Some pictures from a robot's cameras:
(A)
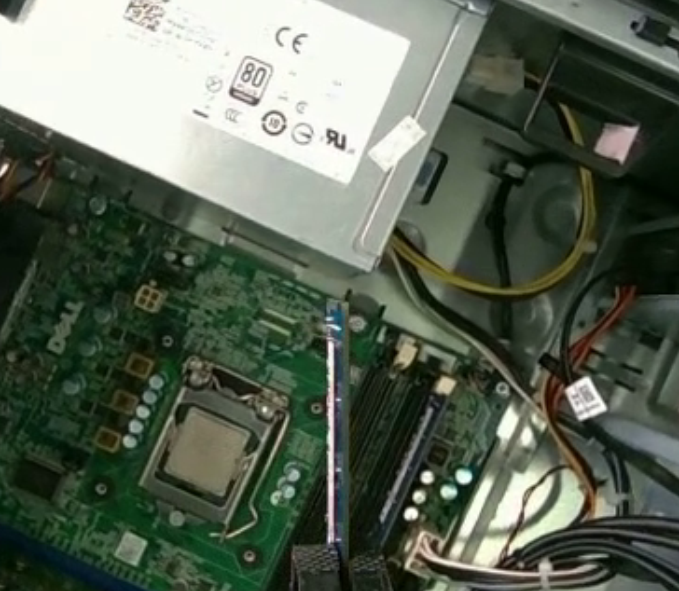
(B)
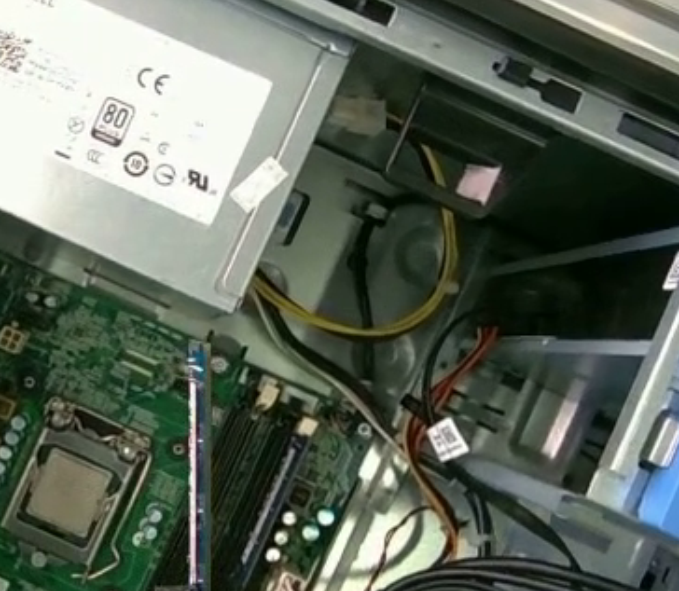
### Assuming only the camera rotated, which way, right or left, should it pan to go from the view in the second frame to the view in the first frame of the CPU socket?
left

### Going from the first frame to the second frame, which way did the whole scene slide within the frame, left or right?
left

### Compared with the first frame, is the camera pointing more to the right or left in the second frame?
right

